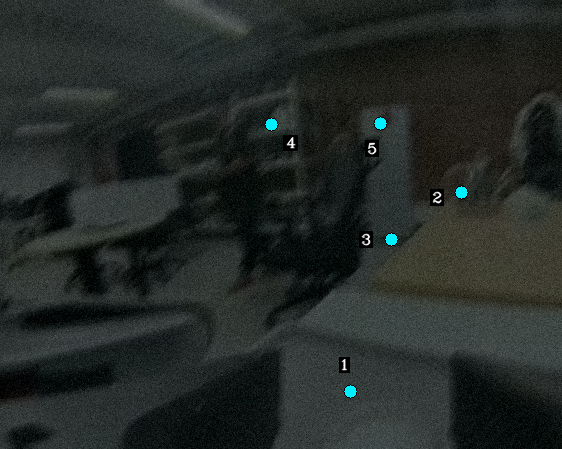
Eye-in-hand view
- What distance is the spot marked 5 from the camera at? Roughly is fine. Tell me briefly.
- 2.7 m, roughly.
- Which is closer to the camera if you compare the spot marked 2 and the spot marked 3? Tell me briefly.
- The spot marked 2, by the look of it.
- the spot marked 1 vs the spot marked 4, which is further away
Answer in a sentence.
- The spot marked 4, it's more distant.
